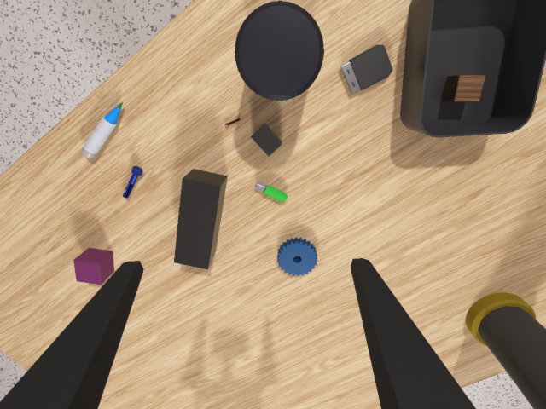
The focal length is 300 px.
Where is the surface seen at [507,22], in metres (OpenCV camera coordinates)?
(0.250, -0.195, 0.318)

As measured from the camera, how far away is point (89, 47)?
3.466 feet

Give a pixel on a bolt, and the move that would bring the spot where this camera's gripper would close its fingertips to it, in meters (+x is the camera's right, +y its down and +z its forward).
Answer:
(132, 181), offset (-0.177, -0.054, 0.284)

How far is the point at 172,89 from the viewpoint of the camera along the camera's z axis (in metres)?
0.361

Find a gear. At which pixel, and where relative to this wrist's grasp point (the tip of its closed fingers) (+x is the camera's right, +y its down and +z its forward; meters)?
(299,250), offset (0.048, 0.043, 0.307)

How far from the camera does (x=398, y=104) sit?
35.6cm

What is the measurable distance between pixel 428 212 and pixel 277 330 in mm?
296

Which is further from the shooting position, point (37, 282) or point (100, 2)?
point (100, 2)

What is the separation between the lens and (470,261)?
0.428 m

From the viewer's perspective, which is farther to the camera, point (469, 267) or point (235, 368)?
point (235, 368)

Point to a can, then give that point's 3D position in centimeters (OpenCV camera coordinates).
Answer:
(279, 50), at (0.5, -12.5, 24.2)

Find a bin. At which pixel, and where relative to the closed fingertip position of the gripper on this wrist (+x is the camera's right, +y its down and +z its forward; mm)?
[473, 48], offset (231, -194, 217)

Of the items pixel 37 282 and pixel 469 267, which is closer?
pixel 469 267

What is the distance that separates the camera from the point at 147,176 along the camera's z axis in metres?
0.403

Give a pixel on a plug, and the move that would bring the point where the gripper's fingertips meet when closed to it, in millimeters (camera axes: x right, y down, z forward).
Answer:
[271,192], offset (8, -39, 277)

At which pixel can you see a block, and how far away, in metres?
(266, 139), 0.354 metres

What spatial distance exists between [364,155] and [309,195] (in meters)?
0.088

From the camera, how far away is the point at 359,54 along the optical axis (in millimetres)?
330

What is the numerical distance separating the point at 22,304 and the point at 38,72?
0.992 m

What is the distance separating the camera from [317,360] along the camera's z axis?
0.511 metres

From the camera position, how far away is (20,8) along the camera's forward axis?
1021 millimetres

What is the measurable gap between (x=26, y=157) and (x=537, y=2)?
0.611 metres

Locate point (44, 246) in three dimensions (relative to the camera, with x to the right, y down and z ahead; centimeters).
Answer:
(-34.6, 6.4, 45.2)
